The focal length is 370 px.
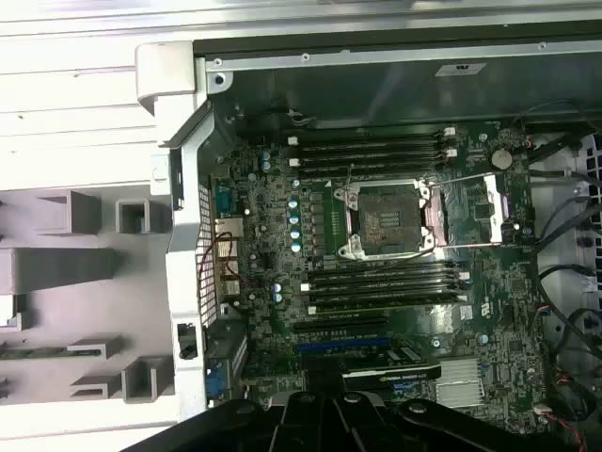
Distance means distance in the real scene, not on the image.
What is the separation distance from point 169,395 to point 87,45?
0.364 m

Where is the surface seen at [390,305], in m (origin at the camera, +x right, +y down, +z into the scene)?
(0.088, 0.071, 0.357)

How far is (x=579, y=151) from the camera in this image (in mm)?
380

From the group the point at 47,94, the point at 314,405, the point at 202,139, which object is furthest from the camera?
the point at 47,94

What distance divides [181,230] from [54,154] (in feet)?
0.816

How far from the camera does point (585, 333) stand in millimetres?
378

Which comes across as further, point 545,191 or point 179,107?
point 545,191

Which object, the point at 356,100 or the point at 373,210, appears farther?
the point at 373,210

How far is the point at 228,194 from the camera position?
356 millimetres

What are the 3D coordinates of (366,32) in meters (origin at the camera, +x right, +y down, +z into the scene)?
(0.038, -0.113, 0.211)

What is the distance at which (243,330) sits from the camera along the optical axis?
340 millimetres

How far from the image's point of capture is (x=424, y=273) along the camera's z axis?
35.8cm

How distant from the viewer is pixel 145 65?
0.210 meters

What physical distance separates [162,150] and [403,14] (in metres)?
0.312

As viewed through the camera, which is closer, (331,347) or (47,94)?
(331,347)

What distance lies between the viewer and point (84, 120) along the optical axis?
1.231 ft

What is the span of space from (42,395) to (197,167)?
30.6 cm

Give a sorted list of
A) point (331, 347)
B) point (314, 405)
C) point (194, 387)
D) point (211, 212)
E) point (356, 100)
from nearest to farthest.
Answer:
point (314, 405) → point (194, 387) → point (356, 100) → point (211, 212) → point (331, 347)

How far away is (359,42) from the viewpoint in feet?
0.696

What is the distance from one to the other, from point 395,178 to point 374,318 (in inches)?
5.38

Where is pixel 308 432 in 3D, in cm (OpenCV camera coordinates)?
(0.2, 5.2, 9.6)

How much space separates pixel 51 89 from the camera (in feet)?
1.233

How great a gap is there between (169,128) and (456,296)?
0.288 m
